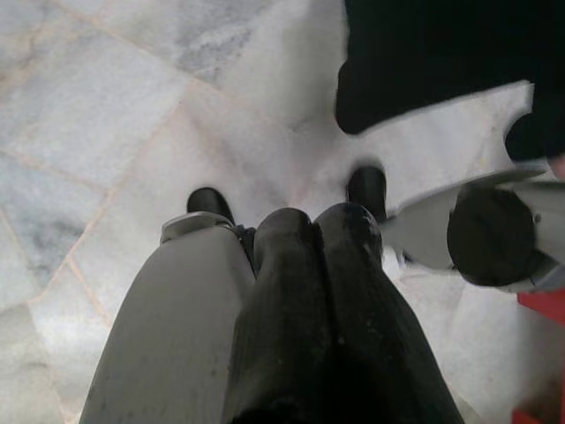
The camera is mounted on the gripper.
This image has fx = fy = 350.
As far as I can tell, point 496,332 is 69.7 centimeters from the camera.
The z-distance from the camera to point 52,215 is 55.9 centimeters.
Point 373,146 and point 268,25 are 26.8 centimeters apart.
In this image, the depth of point 31,319 is roughly 56.8 centimeters.
Along the camera's viewing axis, point 268,25 is 58.1 centimeters out.
